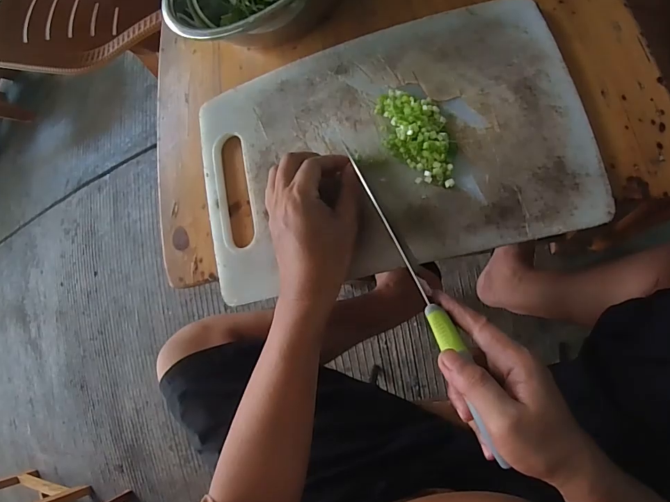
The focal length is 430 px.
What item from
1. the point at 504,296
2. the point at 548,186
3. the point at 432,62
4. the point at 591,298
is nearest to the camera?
the point at 548,186

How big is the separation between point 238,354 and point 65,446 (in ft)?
4.84

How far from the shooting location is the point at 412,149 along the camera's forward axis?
14.95 inches

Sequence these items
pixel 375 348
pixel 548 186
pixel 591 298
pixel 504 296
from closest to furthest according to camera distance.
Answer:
1. pixel 548 186
2. pixel 591 298
3. pixel 504 296
4. pixel 375 348

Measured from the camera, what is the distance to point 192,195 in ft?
1.59

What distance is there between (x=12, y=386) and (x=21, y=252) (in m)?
0.67

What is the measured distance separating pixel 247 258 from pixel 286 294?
0.300 ft

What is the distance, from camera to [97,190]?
1397 mm

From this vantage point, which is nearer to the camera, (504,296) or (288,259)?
(288,259)

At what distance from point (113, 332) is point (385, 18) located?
51.47 inches

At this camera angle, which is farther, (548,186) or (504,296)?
(504,296)

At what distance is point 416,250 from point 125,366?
1.24m

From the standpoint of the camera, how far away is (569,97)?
13.18 inches

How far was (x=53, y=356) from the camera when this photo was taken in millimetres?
1429

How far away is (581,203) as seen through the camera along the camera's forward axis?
32.4 centimetres

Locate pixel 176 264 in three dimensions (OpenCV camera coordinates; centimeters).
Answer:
(-18.8, 1.3, 48.3)

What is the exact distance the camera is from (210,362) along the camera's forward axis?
523 millimetres

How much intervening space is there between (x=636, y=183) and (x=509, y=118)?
13.3 centimetres

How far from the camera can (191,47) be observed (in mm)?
521

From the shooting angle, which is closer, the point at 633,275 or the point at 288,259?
the point at 288,259

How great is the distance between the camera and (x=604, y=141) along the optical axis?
330 millimetres

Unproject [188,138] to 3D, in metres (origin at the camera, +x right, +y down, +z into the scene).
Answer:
(-0.179, -0.142, 0.496)

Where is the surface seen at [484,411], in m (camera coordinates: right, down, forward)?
(0.093, 0.098, 0.240)
